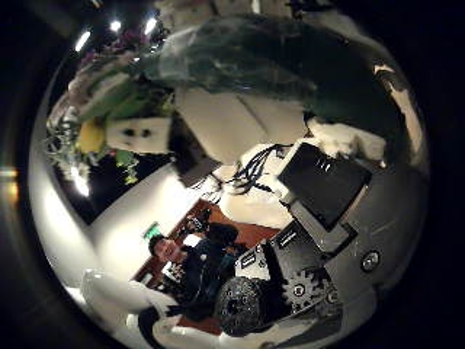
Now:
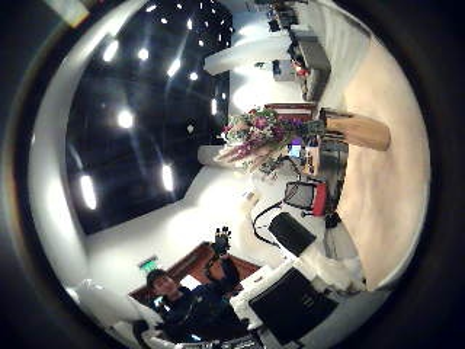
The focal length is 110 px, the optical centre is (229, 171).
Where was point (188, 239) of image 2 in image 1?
[185, 197]
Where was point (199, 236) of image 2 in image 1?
[196, 190]
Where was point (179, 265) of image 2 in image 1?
[180, 226]
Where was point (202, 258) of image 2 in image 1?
[202, 213]
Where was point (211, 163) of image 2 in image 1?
hidden
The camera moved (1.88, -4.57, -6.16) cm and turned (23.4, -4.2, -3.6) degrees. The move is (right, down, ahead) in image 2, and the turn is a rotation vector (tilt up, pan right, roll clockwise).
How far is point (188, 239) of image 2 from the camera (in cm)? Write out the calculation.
In image 1: (185, 197)
Lens distortion: too large to triangulate
Depth: about 168.8 cm
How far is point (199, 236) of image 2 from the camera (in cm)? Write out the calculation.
In image 1: (196, 190)
Lens distortion: too large to triangulate
Depth: about 179.4 cm
